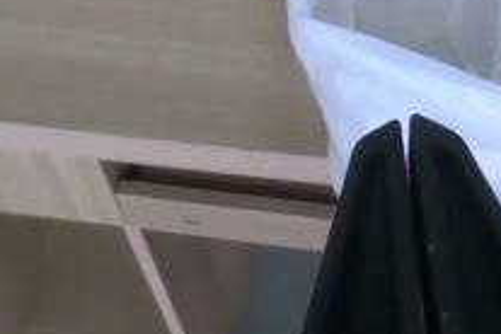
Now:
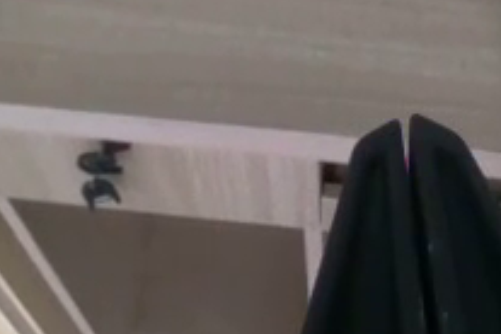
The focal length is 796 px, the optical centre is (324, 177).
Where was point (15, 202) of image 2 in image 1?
out of view
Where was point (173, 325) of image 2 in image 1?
[62, 320]
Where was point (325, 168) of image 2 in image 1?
[114, 166]
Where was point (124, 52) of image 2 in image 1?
out of view
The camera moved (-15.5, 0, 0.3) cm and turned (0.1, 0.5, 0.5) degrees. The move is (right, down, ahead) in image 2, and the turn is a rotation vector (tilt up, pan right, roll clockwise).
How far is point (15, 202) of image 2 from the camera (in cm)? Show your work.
Match in image 1: out of view, so can't triangulate
Depth by eye ~ 68.0 cm
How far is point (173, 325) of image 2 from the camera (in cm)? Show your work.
Match in image 1: (62, 320)
Lens distortion: small
With the camera's turn undone = (62, 320) rotated by (-0.1, -0.5, -0.5) degrees = (55, 324)
Shift in x = 55 - 173 = -118 px
Pixels from centre = 55 - 324 = -269 px
Depth = (focal length * move right - pixels from centre * move ahead) / shift = (796 * (-15.5) - (-269) * 0.3) / (-118) = (-12338 - (-80.7)) / (-118) = -12257.3 / (-118) = 103.9 cm
